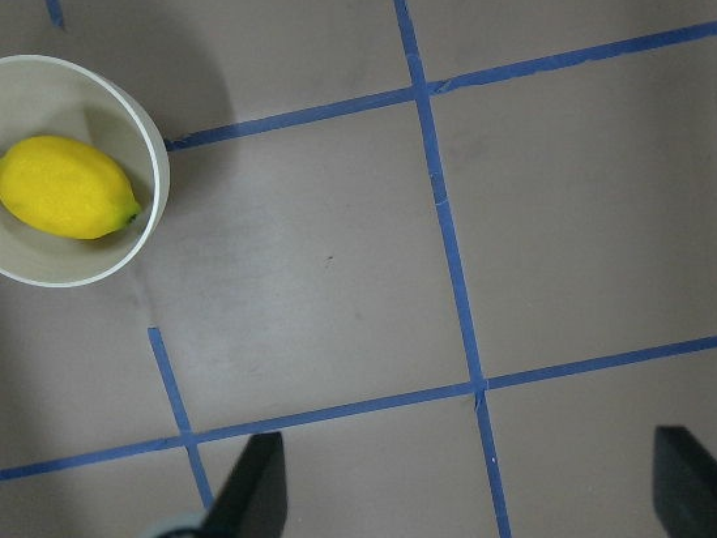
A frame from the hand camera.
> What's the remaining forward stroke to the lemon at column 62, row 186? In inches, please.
Approximately 9.7 inches.
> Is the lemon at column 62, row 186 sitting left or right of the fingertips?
Left.
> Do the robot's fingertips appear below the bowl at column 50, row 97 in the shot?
Yes.
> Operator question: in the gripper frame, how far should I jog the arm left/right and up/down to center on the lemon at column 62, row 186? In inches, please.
9.8 inches left / 2.2 inches up.
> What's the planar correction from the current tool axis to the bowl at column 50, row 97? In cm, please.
28.0 centimeters left / 11.8 centimeters up.
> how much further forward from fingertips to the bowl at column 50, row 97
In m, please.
Approximately 0.291 meters.
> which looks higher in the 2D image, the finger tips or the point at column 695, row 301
The point at column 695, row 301.
